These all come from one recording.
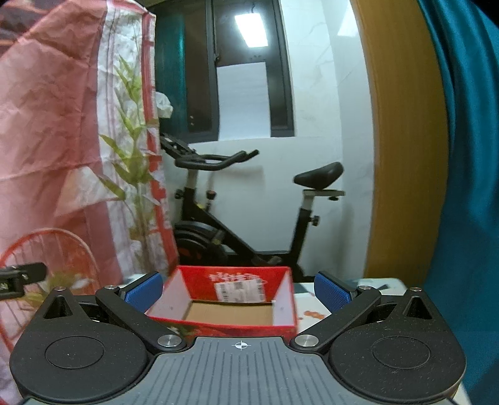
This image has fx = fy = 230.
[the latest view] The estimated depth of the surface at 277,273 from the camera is 60.4 cm.
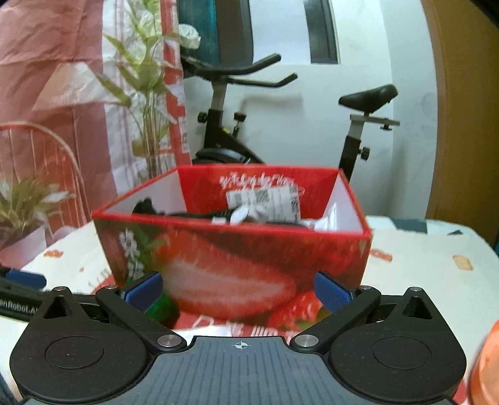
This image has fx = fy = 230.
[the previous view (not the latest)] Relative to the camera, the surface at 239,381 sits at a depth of 4.3 cm.
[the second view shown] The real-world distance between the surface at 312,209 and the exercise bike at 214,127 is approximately 73.5 cm.
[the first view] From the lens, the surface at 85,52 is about 48.3 cm away.
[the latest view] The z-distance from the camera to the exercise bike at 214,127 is 97.6 cm.
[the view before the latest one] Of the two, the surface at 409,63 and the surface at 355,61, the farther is the surface at 355,61.
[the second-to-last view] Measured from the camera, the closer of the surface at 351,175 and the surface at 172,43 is the surface at 351,175.
